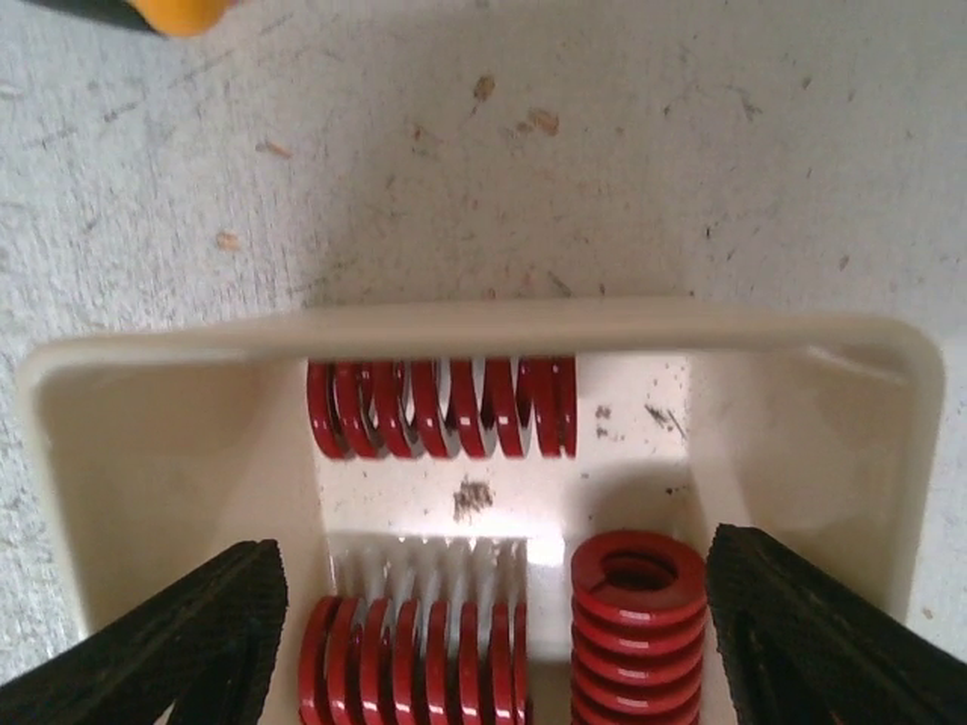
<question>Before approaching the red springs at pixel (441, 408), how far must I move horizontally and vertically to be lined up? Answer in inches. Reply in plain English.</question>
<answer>Pointing the fingers straight at the red springs at pixel (441, 408) calls for a shift of 0.3 inches to the left and 0.5 inches up.</answer>
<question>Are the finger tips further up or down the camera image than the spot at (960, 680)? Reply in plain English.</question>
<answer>In the camera image, the finger tips appear further up.</answer>
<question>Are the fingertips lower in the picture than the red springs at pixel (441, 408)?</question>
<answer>Yes.</answer>
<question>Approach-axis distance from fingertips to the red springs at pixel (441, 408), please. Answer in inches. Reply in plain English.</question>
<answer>The forward offset of the red springs at pixel (441, 408) from the gripper's fingertips along the approach axis is 1.1 inches.</answer>
